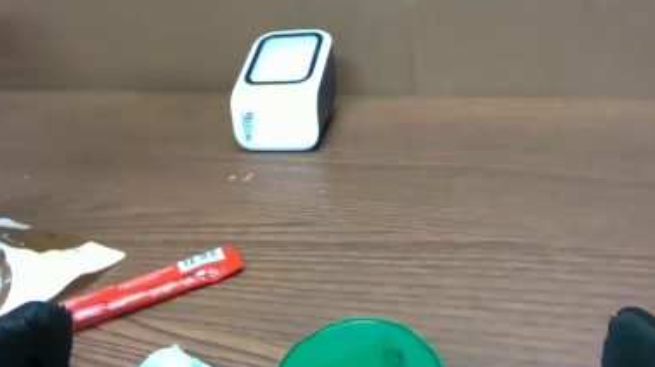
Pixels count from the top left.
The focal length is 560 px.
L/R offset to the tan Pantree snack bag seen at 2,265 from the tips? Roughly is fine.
9 inches to the left
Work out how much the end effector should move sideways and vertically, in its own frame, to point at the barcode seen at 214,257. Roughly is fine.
4 inches to the left, 7 inches down
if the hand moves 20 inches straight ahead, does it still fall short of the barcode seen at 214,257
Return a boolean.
false
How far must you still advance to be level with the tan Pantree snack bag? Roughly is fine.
10 inches
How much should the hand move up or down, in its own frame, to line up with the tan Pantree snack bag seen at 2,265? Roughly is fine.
7 inches down
